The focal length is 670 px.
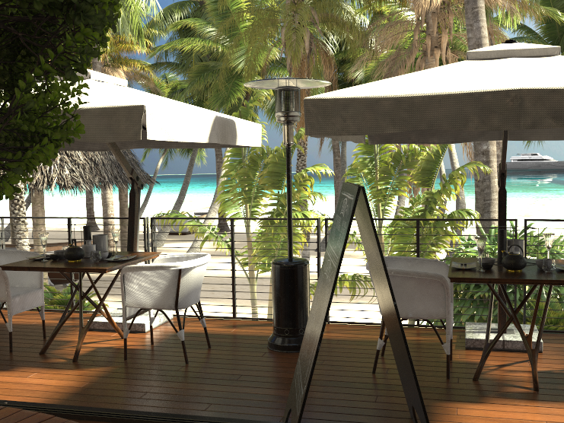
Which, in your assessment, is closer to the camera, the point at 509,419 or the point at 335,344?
the point at 509,419

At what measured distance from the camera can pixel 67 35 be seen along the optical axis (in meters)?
1.33

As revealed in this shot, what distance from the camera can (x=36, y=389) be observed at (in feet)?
15.1

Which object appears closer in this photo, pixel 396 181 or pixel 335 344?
pixel 335 344

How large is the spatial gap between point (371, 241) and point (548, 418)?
1.63m

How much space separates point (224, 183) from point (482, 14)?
5.56m

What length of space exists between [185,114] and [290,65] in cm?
1534

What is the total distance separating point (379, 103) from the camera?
3.74 metres

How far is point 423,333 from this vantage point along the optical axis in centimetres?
585

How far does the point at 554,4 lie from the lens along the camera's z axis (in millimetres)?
29867

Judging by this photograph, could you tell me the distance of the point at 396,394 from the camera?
433 cm

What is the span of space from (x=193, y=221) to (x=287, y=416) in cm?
878

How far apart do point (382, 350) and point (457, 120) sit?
2208mm

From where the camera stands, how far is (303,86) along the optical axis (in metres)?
5.66

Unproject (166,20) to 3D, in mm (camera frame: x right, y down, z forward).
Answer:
(-5844, -9681, 34441)

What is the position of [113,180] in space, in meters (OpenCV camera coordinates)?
(-4.52, -0.83, 18.31)

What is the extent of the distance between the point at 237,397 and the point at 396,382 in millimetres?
1093

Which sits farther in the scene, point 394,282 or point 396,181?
point 396,181

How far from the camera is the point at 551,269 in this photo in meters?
4.43

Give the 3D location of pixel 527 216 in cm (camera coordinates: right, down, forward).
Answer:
(1701, 34, 4638)

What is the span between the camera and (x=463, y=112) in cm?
363

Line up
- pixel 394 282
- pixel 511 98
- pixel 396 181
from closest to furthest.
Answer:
1. pixel 511 98
2. pixel 394 282
3. pixel 396 181

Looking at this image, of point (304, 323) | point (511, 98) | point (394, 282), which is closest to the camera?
point (511, 98)
